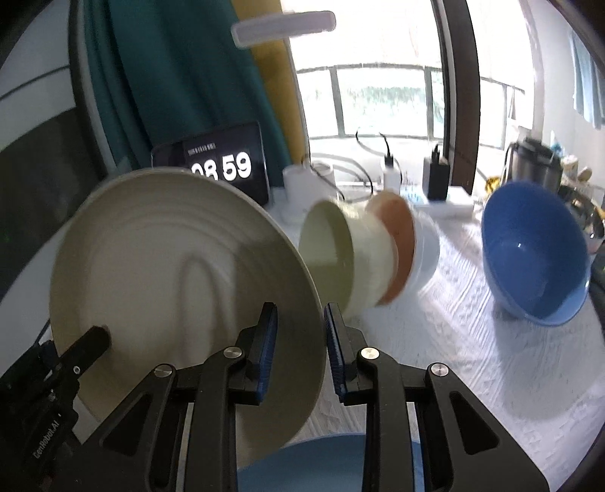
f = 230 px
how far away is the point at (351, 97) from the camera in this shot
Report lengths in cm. 151.8 centimetres.
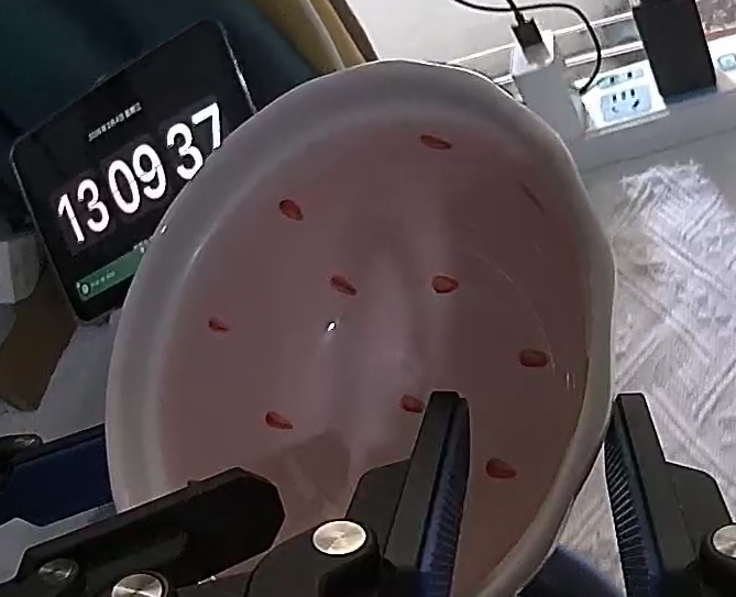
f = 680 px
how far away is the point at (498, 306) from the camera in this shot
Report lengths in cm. 14.9 centimetres.
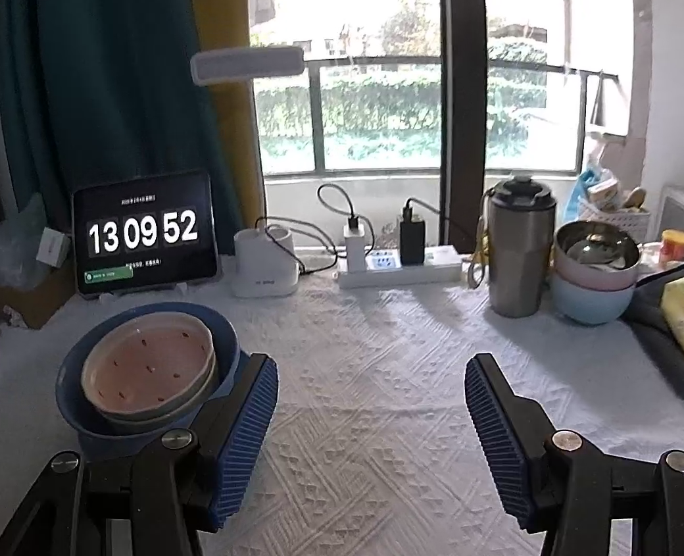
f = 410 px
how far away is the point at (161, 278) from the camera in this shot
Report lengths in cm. 58.1 centimetres.
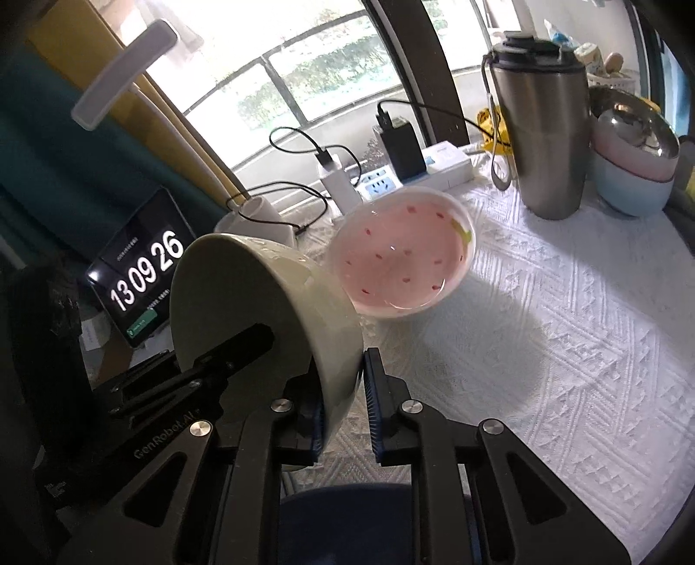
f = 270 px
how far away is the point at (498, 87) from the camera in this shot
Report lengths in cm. 13.9 centimetres.
